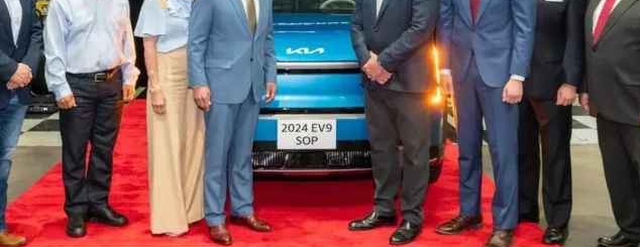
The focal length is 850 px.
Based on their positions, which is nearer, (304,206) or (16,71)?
(16,71)

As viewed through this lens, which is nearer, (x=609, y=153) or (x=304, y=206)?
(x=609, y=153)

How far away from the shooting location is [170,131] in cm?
421

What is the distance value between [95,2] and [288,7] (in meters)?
1.49

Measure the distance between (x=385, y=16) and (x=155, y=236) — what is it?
5.17 ft

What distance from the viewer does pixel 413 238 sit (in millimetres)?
4187

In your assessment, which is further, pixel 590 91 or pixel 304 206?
pixel 304 206

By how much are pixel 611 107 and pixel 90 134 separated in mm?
2523

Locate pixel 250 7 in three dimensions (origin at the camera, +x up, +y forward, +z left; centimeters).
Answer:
(56, 411, 34)

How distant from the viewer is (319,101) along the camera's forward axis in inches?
171

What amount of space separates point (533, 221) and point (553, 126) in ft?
2.11

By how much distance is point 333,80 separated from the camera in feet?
14.5

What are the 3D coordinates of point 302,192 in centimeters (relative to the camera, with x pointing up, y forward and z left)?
(-42, 528, 11)

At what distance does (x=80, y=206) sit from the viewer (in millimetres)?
4341

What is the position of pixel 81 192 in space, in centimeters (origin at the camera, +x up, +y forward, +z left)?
(-35, 434, 121)

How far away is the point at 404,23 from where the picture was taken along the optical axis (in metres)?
4.09

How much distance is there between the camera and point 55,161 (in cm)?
627

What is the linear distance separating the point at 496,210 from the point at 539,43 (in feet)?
2.72

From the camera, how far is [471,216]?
4308mm

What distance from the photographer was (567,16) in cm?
402

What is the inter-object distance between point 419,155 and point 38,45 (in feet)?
6.23
